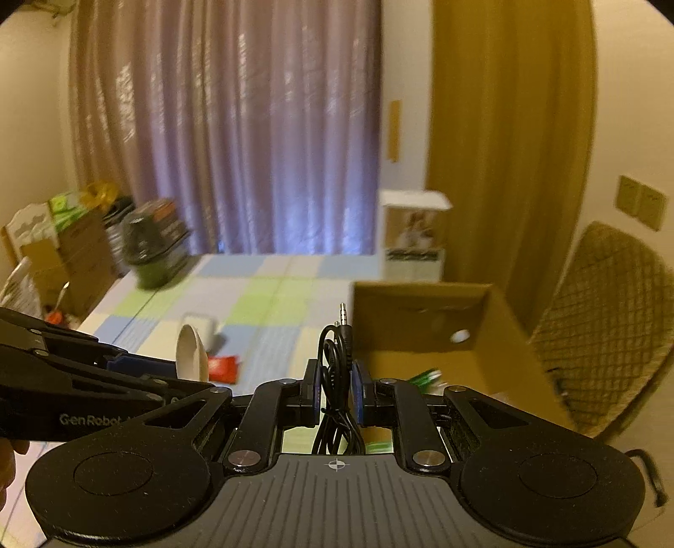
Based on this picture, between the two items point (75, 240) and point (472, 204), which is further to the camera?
point (75, 240)

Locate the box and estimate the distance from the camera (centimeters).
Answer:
[501, 337], 38.8 centimeters

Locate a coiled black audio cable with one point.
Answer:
(339,380)

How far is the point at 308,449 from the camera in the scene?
353 mm

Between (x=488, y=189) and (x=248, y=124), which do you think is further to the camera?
(x=248, y=124)

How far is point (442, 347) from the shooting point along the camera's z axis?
0.487 m

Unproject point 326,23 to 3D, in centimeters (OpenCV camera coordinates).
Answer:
(-4.2, -124.9, 107.4)

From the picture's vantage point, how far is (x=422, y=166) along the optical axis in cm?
70.2

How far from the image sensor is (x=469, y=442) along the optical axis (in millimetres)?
65

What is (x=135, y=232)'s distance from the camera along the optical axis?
0.570 meters

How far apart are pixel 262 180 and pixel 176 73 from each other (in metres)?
0.748

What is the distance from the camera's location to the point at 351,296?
0.425 m

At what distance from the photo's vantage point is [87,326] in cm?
52.8

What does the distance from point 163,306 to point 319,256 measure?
0.392 meters

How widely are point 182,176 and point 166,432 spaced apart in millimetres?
1646

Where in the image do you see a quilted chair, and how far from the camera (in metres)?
(607, 321), 0.542 metres

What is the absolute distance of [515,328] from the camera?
13.69 inches

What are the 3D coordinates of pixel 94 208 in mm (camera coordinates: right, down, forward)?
(-1131, -393, 1122)

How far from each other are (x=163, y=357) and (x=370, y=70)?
1.413 m

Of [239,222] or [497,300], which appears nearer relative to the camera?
[497,300]
